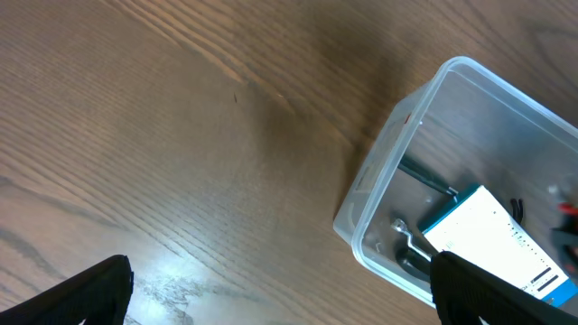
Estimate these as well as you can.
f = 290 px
(1) Sideways distance, fingertips to the box near <470, 127>?
1. 21 cm left 2. 21 cm right
Solution: 2
(2) Project the fingertip-to-box near <470, 127> vector onto the approach axis: how long is it?
1. 26 cm 2. 13 cm
Solution: 1
